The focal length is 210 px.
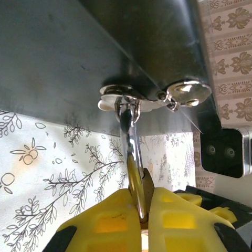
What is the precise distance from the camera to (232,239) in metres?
0.053

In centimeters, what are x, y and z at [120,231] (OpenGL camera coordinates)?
(-0.2, -3.1, -6.1)

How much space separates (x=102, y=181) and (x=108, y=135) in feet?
0.123

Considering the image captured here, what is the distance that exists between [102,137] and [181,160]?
0.300 meters

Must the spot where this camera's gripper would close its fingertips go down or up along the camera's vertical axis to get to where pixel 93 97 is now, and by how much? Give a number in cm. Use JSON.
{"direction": "up", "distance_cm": 4.6}

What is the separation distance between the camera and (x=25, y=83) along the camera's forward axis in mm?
67

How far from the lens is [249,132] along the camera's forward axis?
0.154 meters

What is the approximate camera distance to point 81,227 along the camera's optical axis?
2.52 inches

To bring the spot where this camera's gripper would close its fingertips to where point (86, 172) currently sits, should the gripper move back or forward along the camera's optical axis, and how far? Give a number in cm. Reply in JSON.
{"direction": "forward", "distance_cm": 5.1}

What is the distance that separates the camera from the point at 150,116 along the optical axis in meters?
0.120

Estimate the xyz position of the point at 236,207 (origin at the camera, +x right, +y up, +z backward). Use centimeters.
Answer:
(8.1, -6.0, -14.4)

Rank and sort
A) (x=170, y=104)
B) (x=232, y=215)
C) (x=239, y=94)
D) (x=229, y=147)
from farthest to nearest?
1. (x=239, y=94)
2. (x=229, y=147)
3. (x=232, y=215)
4. (x=170, y=104)

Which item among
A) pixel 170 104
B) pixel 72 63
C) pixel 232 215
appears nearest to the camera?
pixel 72 63

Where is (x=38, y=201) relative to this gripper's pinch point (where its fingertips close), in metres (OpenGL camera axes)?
(-0.054, -0.004, -0.015)

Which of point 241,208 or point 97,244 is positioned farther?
point 241,208

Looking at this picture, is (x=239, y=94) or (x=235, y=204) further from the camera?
(x=239, y=94)

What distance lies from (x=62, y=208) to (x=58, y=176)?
0.063 ft

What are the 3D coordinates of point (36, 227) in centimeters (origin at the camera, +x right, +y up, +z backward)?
(-4.5, -5.1, -10.6)

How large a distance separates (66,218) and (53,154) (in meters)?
0.040

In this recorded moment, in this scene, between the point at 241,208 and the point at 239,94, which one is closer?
the point at 241,208

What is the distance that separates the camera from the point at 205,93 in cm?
7.1

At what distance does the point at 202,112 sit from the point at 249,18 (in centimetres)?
65.8

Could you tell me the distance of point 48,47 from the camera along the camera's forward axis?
49 mm

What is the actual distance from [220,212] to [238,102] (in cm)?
53.9

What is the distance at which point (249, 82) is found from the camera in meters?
0.573

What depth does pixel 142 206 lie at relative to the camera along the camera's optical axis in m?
0.075

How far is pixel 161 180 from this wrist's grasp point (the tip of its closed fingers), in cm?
20.8
